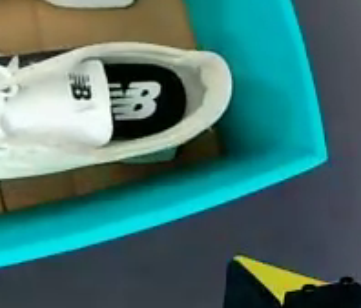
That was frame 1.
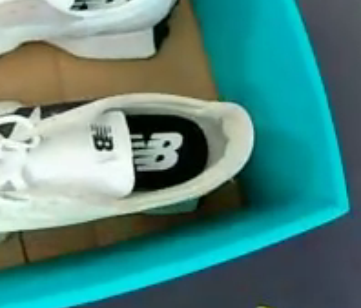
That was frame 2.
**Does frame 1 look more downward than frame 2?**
yes

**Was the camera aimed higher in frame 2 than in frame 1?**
yes

